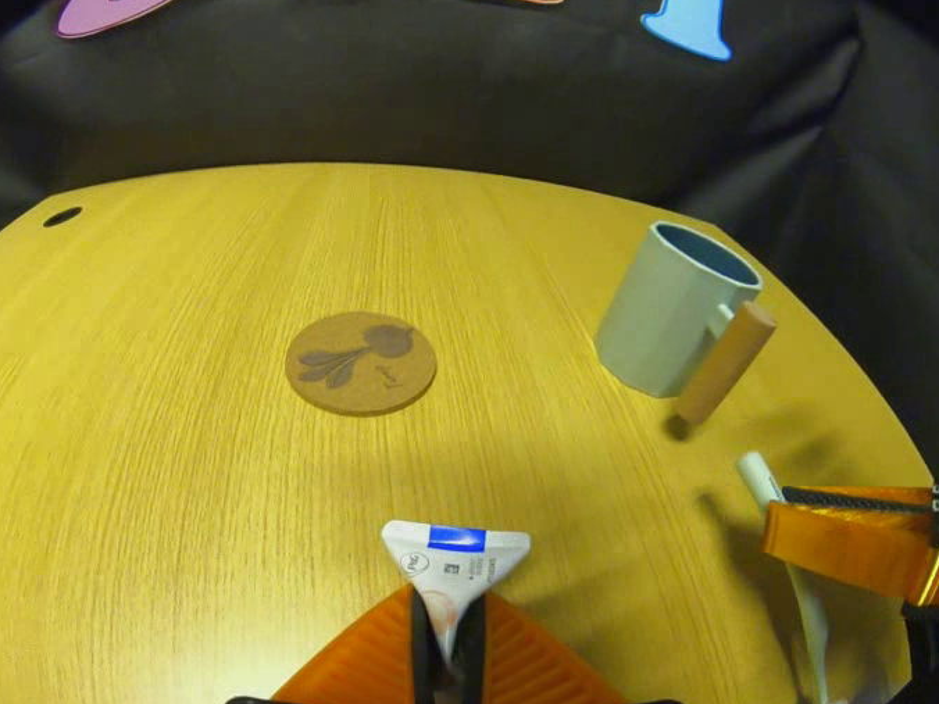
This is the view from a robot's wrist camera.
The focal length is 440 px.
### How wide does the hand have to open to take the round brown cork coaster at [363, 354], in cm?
Approximately 8.0cm

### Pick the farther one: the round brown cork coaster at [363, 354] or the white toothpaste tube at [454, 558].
The round brown cork coaster

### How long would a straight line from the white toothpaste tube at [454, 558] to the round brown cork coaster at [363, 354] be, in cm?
Approximately 13.7cm

